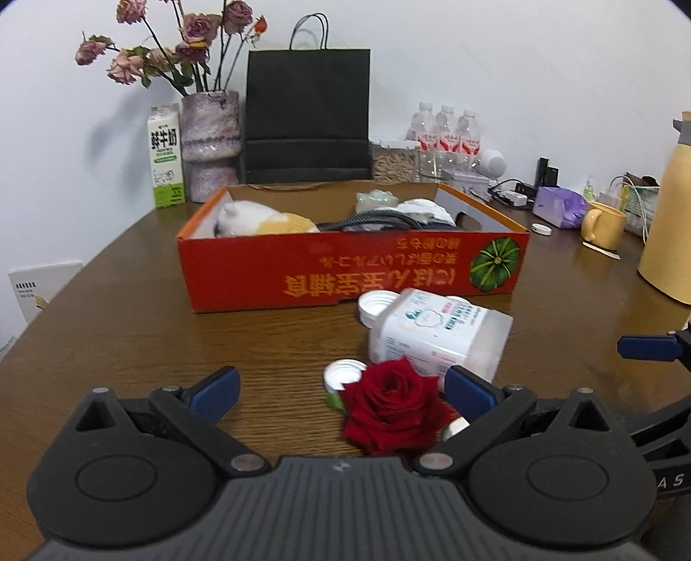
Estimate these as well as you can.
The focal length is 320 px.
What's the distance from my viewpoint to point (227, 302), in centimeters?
about 26.9 centimeters

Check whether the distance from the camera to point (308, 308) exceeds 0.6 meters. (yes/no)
no

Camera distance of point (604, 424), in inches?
about 2.5 inches

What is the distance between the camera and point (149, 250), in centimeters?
about 41.3 centimeters

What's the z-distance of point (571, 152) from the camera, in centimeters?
about 78.4 centimeters

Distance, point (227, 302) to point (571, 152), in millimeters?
about 1086 millimeters

